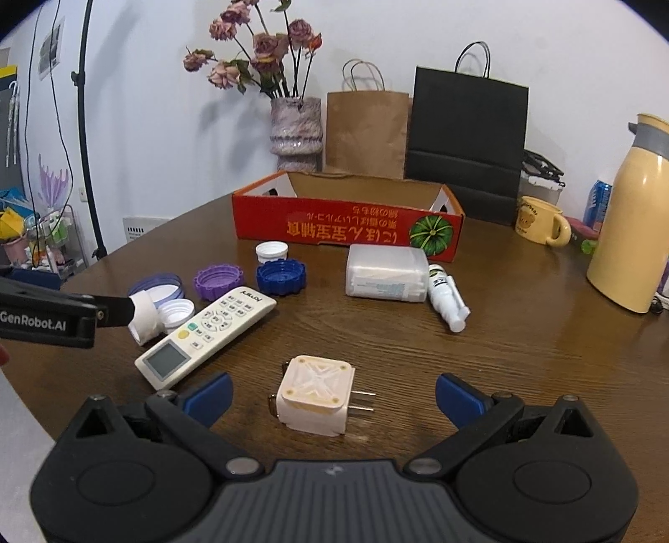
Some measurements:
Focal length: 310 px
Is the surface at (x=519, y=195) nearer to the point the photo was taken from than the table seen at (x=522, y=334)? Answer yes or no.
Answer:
no
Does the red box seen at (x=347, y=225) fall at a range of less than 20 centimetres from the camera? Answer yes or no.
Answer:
no
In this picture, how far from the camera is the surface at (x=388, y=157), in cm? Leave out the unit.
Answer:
64.6
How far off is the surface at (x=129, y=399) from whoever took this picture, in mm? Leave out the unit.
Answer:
191
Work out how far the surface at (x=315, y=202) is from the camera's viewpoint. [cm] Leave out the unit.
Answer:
39.4
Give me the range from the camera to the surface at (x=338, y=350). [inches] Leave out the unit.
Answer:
10.0
